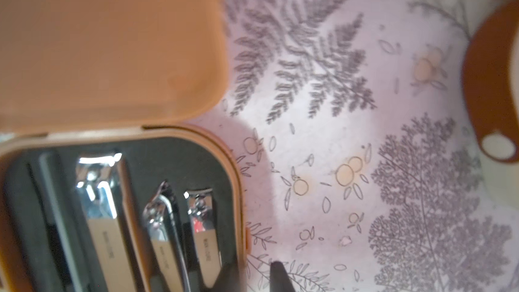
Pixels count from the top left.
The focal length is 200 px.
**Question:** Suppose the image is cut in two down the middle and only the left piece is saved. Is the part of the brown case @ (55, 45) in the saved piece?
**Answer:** yes

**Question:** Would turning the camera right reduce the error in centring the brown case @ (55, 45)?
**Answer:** no

